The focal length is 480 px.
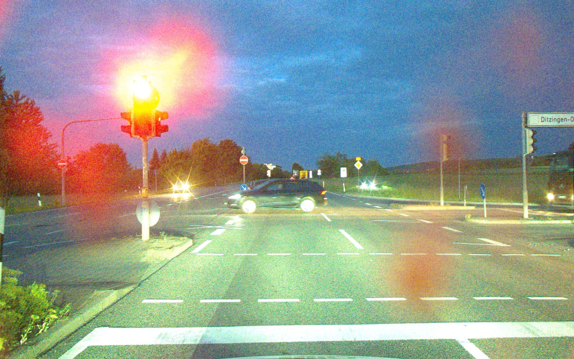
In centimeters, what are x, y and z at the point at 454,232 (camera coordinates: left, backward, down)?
(-486, -1436, 157)

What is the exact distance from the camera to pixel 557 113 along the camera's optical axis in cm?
1782

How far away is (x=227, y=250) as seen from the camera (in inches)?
403

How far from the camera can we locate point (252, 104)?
1364 inches

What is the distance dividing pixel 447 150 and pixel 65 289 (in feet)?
75.0

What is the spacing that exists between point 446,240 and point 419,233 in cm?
152

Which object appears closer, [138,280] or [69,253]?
[138,280]

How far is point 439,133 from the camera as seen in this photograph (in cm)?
2583

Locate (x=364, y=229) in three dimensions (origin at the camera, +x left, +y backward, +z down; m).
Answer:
(-2.21, -14.62, 1.54)

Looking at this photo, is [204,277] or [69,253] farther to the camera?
[69,253]

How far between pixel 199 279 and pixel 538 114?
1520cm

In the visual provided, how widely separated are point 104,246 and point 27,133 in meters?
31.3

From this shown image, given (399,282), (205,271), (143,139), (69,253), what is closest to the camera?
(399,282)

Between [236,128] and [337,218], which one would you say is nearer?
[337,218]

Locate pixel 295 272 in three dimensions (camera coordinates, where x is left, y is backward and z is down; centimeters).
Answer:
(-7, -791, 150)

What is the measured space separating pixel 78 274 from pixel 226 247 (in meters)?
3.68

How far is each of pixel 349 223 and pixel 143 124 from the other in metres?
8.60

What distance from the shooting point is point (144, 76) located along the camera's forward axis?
10.5 m

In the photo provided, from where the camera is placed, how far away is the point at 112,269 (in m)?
7.97

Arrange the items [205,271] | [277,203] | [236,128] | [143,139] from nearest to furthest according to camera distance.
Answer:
[205,271] < [143,139] < [277,203] < [236,128]

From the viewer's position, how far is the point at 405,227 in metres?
15.5

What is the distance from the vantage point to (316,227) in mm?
15271

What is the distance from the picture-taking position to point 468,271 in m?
8.00
